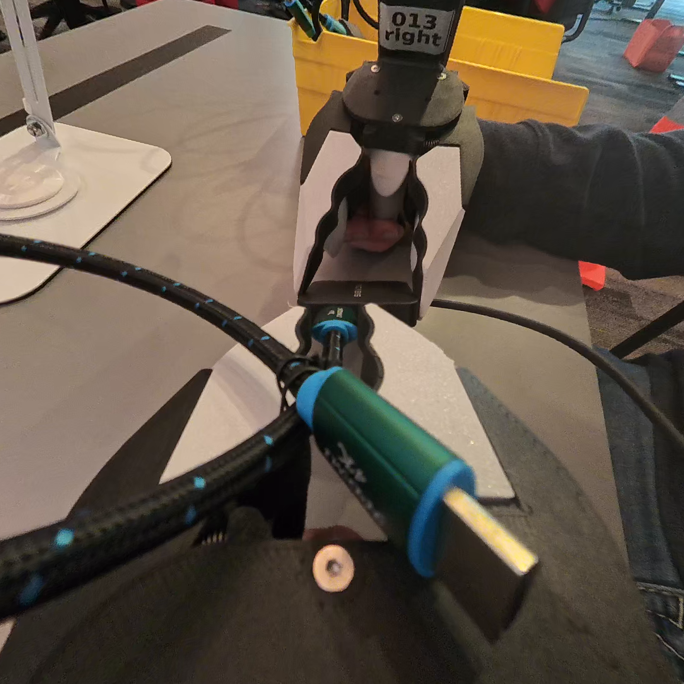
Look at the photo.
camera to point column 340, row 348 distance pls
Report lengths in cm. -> Approx. 12.8cm.
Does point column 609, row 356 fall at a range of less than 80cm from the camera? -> Yep.
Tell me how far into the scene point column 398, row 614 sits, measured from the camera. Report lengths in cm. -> Approx. 4.5cm.
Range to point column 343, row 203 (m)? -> Approx. 0.219m.
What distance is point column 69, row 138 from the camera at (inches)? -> Approx. 13.4in.
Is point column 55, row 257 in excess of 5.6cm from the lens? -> Yep.
